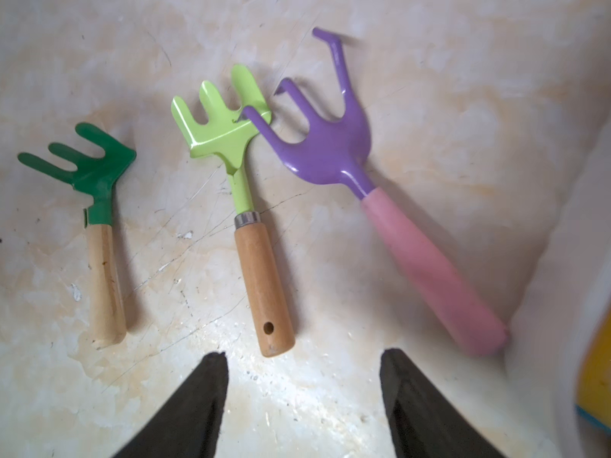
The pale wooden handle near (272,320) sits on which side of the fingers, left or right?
Left

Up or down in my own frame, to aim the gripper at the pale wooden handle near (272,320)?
Down

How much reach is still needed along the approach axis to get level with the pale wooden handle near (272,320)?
5.4 cm

